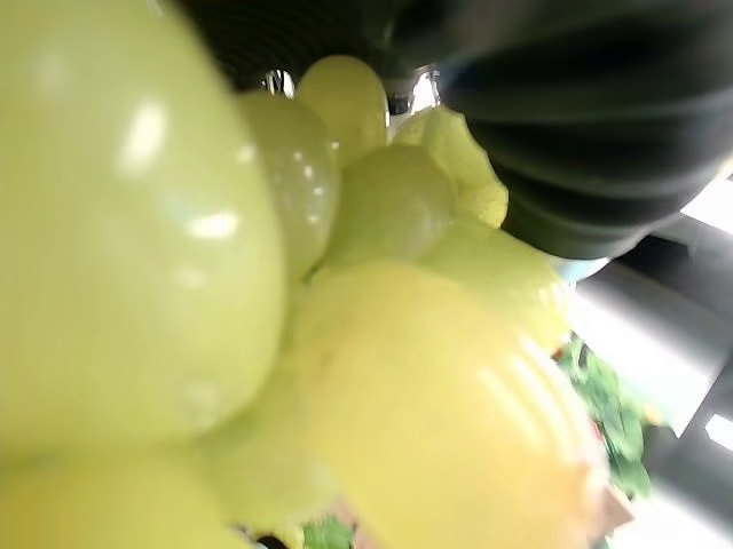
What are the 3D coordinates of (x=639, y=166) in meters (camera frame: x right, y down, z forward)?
(0.050, -0.024, 0.067)

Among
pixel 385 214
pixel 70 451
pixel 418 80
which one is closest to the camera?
pixel 70 451

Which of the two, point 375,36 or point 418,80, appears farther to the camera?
point 418,80

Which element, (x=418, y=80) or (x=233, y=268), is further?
(x=418, y=80)

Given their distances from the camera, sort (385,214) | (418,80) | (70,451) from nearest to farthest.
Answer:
(70,451), (385,214), (418,80)

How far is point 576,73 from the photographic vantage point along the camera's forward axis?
6.1 centimetres

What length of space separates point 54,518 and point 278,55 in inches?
4.22

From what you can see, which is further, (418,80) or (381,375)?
(418,80)

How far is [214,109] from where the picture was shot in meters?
0.065

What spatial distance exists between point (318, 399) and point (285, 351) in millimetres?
13

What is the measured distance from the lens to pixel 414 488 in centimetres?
7.9

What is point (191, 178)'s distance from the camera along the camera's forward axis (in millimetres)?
60

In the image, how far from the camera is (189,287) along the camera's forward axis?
2.41 inches

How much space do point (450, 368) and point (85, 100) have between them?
0.254 ft

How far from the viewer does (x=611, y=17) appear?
4.9cm

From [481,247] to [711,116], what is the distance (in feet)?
0.148

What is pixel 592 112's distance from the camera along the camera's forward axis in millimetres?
65

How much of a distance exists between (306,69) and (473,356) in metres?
0.078

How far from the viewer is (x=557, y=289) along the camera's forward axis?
0.088m

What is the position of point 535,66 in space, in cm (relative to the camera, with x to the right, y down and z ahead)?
(2.9, -4.0, 6.3)

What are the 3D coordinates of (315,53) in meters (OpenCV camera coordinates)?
(-0.013, -0.056, 0.084)

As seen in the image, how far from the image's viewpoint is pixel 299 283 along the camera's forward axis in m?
0.081
